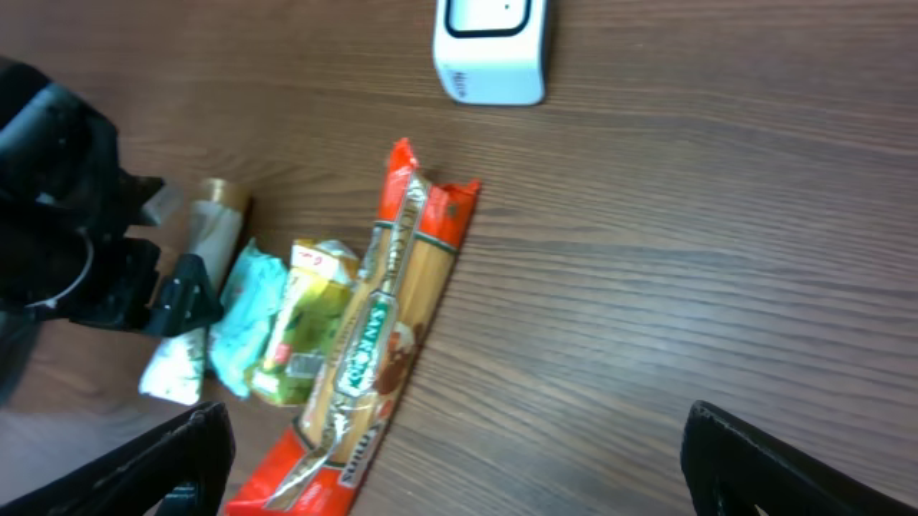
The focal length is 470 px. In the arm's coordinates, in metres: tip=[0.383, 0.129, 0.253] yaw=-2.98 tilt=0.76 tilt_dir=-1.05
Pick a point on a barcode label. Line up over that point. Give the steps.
Barcode label: pixel (304, 364)
Where the gripper would land: (571, 399)
Gap right in the image ≈ -0.208 m
Gap up in the image ≈ 0.025 m
Image right, in the arm's axes = (cos(yaw), sin(yaw)) = (cos(-2.98), sin(-2.98)) = (-0.987, -0.161)
Image up, in the arm's axes = (-sin(yaw), cos(yaw)) = (0.161, -0.987)
Move = gap right × image right + gap up × image up = -0.208 × (-0.987, -0.161) + 0.025 × (0.161, -0.987) = (0.209, 0.009) m
New position = tip + move = (0.383, 0.129) + (0.209, 0.009) = (0.592, 0.138) m
Distance to move = √(0.209² + 0.009²) = 0.209 m
Lined up to begin with (within 0.02 m)? 0.209 ≥ 0.02, so no
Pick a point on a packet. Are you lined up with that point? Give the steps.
Packet: pixel (323, 264)
Where the gripper would land: (571, 399)
Gap right in the image ≈ -0.184 m
Gap up in the image ≈ 0.103 m
Image right, in the arm's axes = (cos(yaw), sin(yaw)) = (cos(-2.98), sin(-2.98)) = (-0.987, -0.161)
Image up, in the arm's axes = (-sin(yaw), cos(yaw)) = (0.161, -0.987)
Move = gap right × image right + gap up × image up = -0.184 × (-0.987, -0.161) + 0.103 × (0.161, -0.987) = (0.198, -0.072) m
New position = tip + move = (0.383, 0.129) + (0.198, -0.072) = (0.581, 0.057) m
Distance to move = √(0.198² + (-0.072)²) = 0.211 m
Lined up (within 0.02 m)? 0.211 ≥ 0.02, so no
